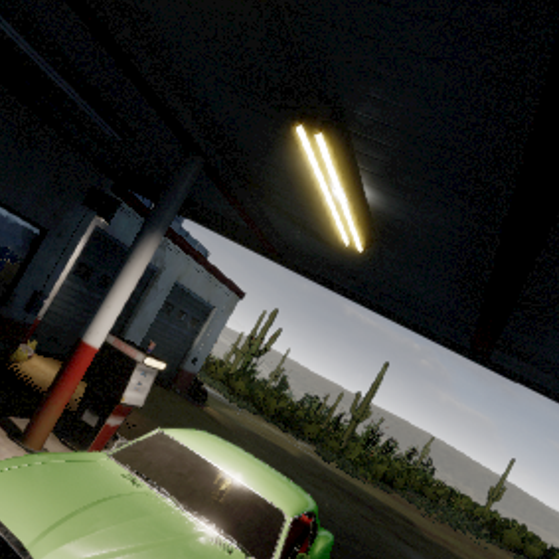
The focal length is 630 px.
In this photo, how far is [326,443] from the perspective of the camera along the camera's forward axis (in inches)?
1713

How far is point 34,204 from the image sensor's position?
35.3 ft

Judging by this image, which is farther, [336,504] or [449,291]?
[336,504]

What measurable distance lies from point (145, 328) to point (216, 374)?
108 ft

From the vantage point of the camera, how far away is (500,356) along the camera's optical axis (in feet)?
31.8

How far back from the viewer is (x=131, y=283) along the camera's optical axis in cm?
719

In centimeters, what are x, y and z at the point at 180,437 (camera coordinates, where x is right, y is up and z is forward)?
(-92, -146, 564)

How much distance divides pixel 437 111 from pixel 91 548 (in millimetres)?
3419

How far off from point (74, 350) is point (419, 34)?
16.8 feet

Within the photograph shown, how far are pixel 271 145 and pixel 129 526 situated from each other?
12.9ft

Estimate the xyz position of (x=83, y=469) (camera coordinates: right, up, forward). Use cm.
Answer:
(-152, -147, 467)

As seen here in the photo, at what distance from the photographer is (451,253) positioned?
21.9 ft

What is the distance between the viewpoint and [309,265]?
425 inches

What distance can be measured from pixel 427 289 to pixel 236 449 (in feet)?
12.1

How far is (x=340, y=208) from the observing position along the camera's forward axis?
6.76 m

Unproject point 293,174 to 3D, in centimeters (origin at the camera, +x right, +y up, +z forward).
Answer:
(12, 110, 697)

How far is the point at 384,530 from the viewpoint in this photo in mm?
18644

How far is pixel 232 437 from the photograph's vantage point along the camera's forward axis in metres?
19.4

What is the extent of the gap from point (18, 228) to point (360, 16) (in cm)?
865
